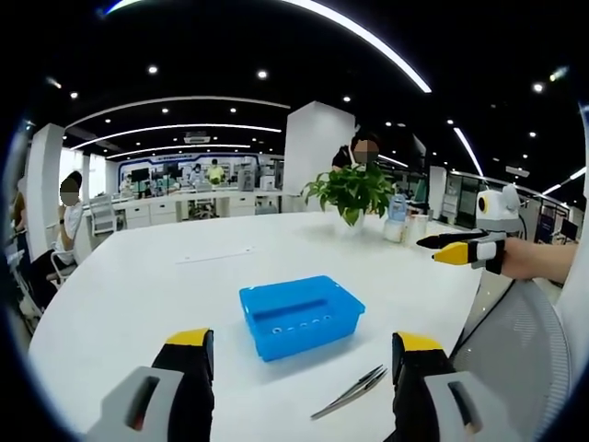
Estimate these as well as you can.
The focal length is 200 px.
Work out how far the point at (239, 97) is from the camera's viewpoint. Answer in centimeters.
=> It's 283.4 cm away.
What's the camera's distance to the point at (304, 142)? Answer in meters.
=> The camera is 2.899 m from the point at (304, 142).
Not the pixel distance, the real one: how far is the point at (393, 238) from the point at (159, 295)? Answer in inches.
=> Somewhere around 32.5 in.
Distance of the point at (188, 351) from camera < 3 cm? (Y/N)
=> N
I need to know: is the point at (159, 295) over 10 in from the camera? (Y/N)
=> Y
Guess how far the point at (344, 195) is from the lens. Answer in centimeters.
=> The depth is 74.2 cm.
